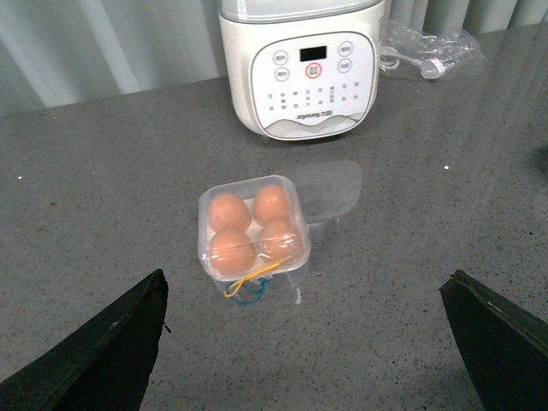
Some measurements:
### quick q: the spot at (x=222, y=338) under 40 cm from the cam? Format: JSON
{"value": true}

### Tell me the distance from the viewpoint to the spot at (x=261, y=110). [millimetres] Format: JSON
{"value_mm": 434}

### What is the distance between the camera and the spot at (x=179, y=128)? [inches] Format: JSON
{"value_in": 22.4}

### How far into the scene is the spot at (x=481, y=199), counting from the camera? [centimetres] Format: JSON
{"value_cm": 39.4}

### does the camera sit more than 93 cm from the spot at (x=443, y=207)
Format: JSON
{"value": false}

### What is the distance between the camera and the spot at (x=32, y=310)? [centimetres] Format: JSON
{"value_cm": 34.6}

